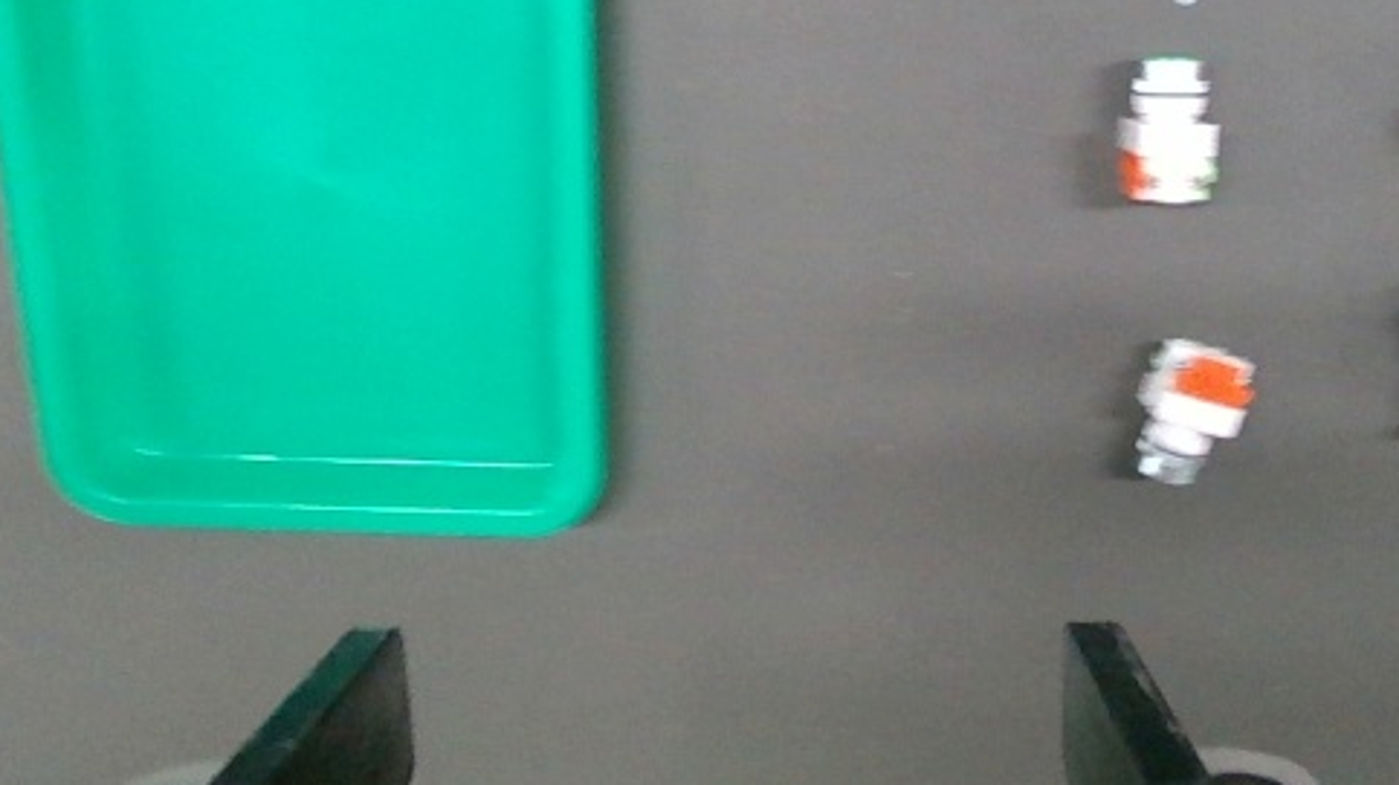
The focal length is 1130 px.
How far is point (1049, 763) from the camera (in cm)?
58.8
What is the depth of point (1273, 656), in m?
0.571
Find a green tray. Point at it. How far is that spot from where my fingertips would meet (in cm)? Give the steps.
Where the fingertips would meet: at (740, 700), depth ≈ 16.4 cm
Green tray: at (291, 30), depth ≈ 50.2 cm
Ahead = object depth - fingertip depth = 50.2 - 16.4 = 33.8 cm
Right of the fingertips ≈ -22.4 cm
Down from the fingertips ≈ -17.3 cm
Total distance = sqrt(ahead^2 + right^2 + down^2) = sqrt(33.8^2 + (-22.4)^2 + (-17.3)^2) = 44.1 cm
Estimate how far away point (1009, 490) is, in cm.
55.2
